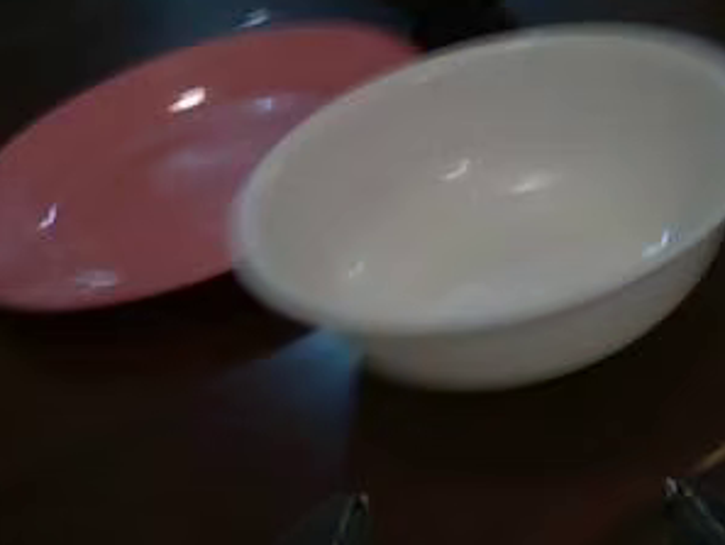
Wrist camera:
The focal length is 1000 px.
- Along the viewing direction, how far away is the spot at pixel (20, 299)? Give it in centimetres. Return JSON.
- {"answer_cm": 38.5}
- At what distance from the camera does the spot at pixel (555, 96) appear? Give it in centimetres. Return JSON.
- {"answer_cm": 35.4}
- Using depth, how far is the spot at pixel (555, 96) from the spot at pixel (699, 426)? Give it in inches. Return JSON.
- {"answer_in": 5.7}
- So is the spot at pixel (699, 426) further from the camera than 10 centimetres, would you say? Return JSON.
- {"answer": true}
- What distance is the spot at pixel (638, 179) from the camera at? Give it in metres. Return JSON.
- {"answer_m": 0.319}
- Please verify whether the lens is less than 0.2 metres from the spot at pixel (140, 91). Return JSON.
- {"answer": false}
